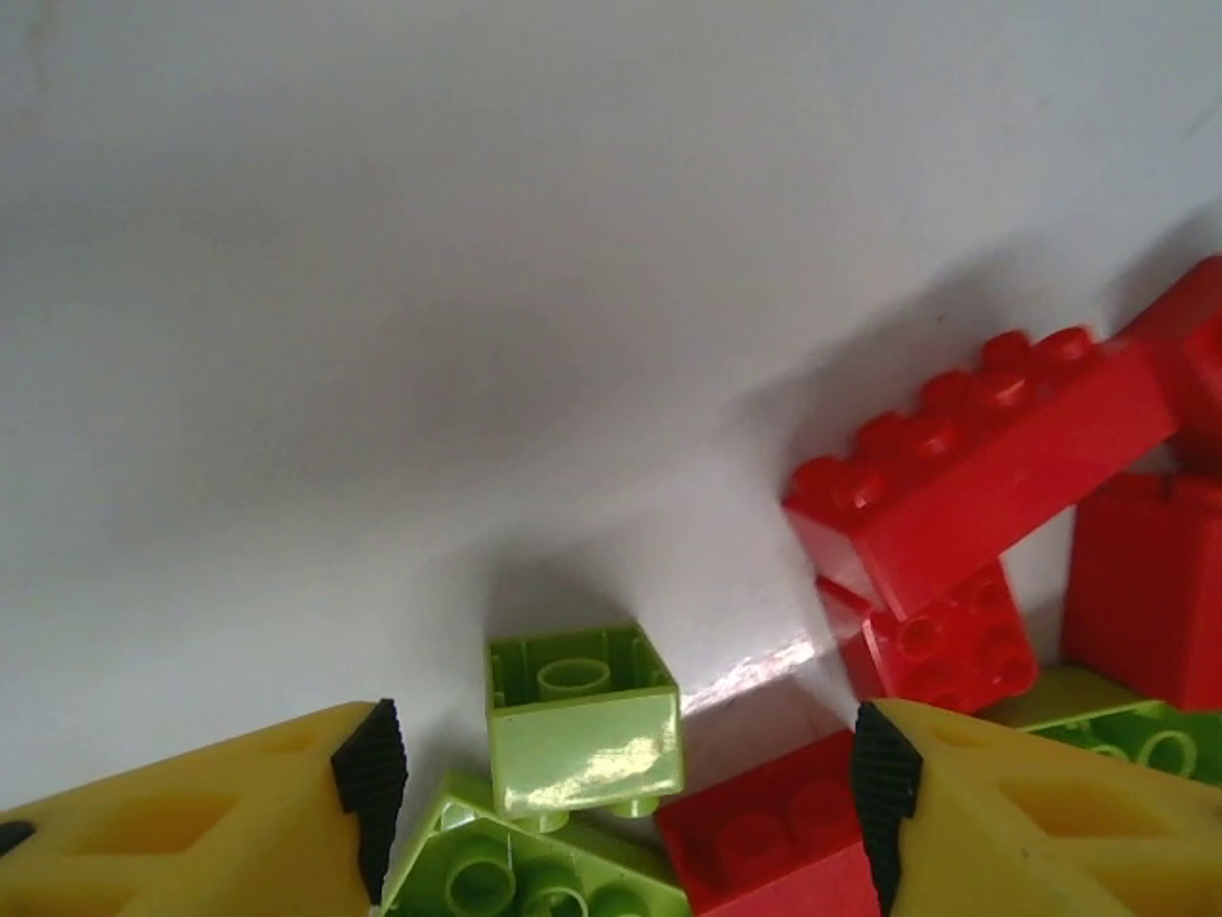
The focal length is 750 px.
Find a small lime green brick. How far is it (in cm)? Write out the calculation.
Pixel: (583, 705)
Opposite edges: (490, 737), (678, 718)
Span in the image = sqrt((678 - 490)^2 + (737 - 718)^2) = 189 px
Actual span ≈ 3.1 cm
Distance from the camera = focal length * actual span / span in the image = 750 * 3.1 / 189 = 12.3 cm
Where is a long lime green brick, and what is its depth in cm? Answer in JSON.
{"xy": [472, 864], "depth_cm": 14.2}
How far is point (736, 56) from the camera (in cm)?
14.3
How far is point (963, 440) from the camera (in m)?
0.134
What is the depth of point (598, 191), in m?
0.142
